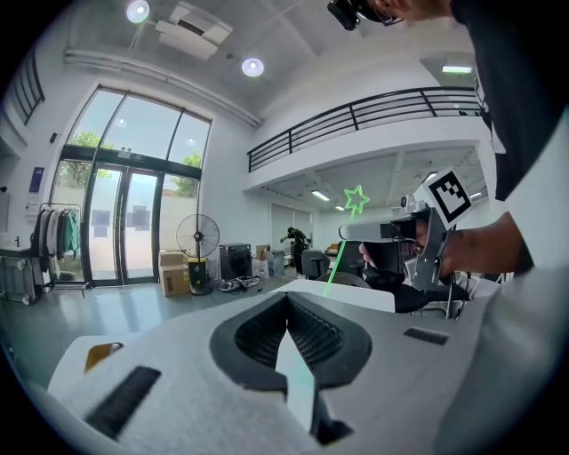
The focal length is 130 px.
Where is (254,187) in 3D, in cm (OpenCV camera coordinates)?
(-89.0, -116.5, 385.7)

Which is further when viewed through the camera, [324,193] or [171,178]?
[324,193]

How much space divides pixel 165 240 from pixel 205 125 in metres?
3.50

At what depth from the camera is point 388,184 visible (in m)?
3.61

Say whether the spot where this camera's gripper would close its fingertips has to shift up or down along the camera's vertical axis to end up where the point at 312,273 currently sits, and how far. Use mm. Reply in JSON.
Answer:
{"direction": "down", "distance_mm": 650}

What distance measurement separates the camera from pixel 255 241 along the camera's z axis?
4381mm

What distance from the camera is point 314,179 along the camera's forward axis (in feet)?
11.13

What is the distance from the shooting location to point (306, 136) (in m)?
2.92

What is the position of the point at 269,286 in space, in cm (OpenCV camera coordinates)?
(-32.8, 134.9, 281.9)

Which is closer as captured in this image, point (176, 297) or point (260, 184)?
point (176, 297)

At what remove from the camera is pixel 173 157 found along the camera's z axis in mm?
2559

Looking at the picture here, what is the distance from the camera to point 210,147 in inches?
124.43

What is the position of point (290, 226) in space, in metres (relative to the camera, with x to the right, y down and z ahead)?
(0.253, 0.004, 5.983)

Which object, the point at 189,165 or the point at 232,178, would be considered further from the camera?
the point at 232,178

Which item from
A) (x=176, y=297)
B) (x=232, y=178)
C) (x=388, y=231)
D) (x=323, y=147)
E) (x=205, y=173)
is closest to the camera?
(x=388, y=231)

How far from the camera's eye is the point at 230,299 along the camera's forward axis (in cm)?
206.8

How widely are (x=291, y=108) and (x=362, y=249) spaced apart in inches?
182.56

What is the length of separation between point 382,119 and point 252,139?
4067 millimetres

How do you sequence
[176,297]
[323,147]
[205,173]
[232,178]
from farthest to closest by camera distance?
[232,178] > [205,173] > [323,147] > [176,297]

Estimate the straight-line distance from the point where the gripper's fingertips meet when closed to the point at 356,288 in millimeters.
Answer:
770

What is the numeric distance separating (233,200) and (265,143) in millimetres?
1986

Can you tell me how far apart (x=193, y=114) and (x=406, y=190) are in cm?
748.7

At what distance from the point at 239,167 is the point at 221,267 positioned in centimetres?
303.2

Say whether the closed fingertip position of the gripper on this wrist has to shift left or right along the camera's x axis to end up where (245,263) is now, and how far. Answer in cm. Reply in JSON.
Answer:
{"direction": "left", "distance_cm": 91.6}

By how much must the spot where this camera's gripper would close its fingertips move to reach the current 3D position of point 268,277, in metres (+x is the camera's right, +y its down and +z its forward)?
(-0.434, 1.353, 3.382)

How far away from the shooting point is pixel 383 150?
182.6 cm

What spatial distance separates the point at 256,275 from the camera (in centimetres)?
310.3
